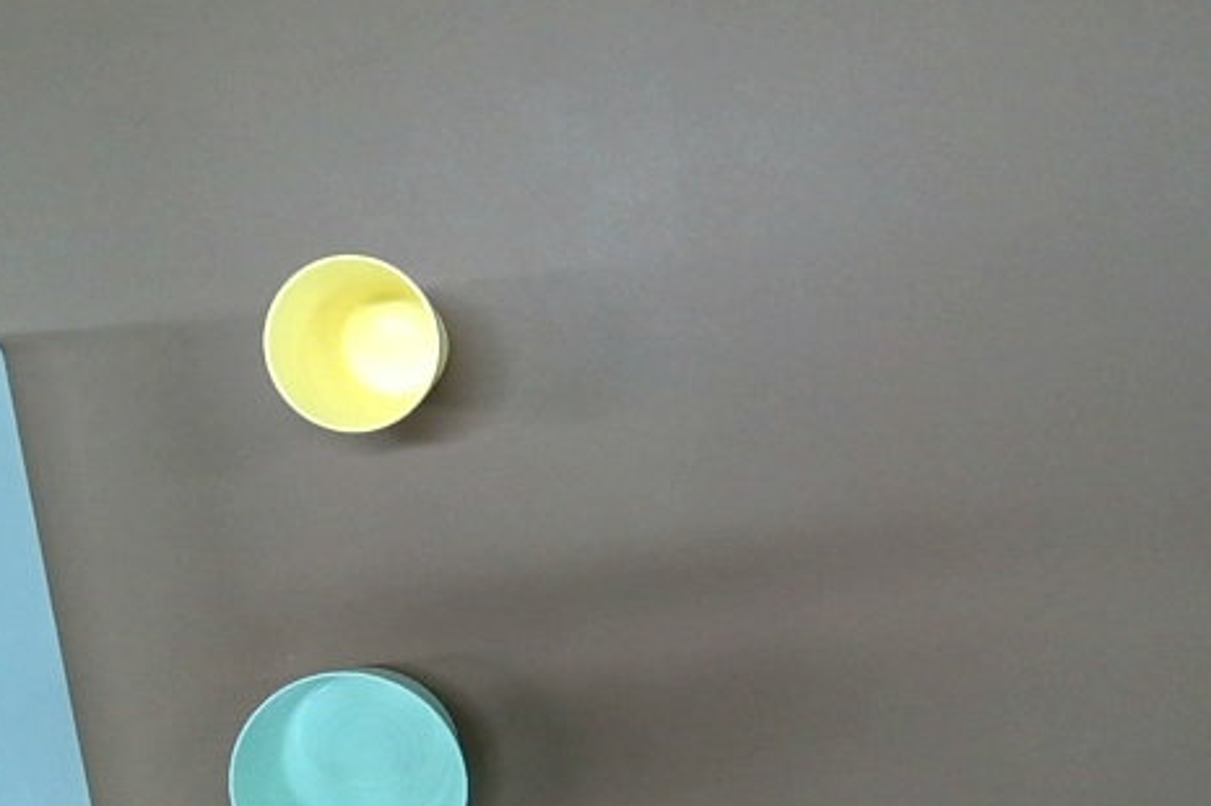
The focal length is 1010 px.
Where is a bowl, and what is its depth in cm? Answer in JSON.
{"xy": [349, 781], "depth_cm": 54.4}
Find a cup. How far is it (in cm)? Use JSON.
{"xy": [354, 344], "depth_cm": 51.0}
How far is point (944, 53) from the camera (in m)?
0.49
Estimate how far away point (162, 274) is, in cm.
51.1
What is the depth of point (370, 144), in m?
0.50
